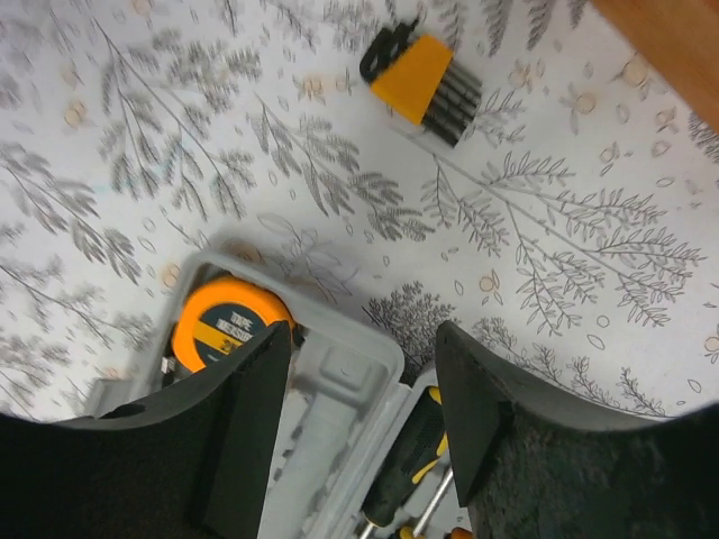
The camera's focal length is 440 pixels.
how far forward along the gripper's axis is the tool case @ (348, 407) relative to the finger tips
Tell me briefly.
The tool case: 15mm.
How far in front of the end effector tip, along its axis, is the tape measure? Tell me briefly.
43mm.
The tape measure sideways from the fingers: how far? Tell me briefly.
Estimate: 65mm left.
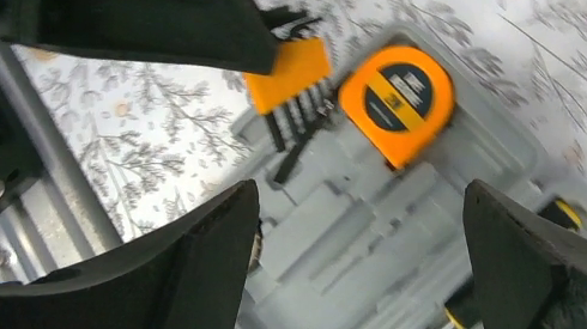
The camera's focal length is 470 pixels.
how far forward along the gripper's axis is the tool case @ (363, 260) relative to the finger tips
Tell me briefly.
The tool case @ (363, 260): 35mm.
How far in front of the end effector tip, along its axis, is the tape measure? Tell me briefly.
104mm.
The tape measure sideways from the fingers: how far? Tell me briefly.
Estimate: 21mm right.
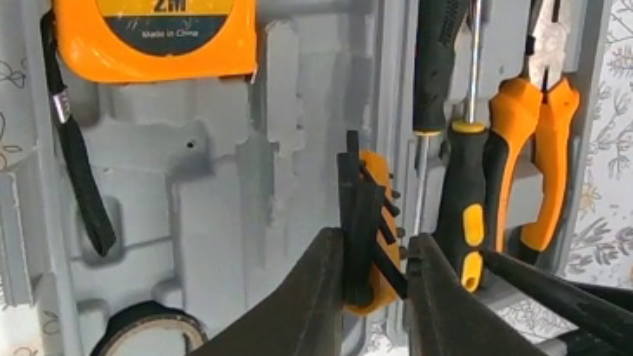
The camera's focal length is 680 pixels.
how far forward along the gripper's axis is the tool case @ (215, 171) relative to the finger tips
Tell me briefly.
The tool case: 65mm.
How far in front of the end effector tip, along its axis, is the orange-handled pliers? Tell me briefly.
133mm.
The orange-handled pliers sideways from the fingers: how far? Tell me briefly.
Estimate: 69mm right.
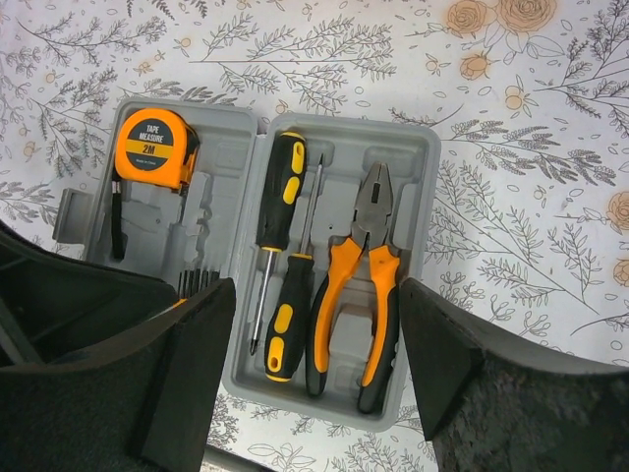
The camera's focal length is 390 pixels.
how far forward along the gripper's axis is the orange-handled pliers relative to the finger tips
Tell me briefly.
The orange-handled pliers: 102mm.
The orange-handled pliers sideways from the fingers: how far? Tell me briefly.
Estimate: 38mm right.
